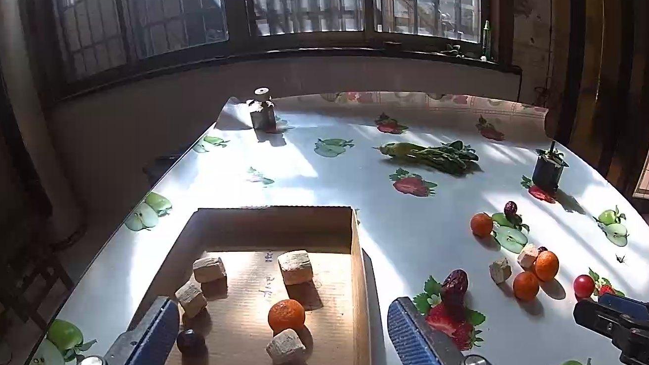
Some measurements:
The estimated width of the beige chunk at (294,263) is 3.1 centimetres.
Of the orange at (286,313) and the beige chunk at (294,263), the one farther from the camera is the beige chunk.
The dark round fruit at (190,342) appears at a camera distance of 24.8 centimetres.
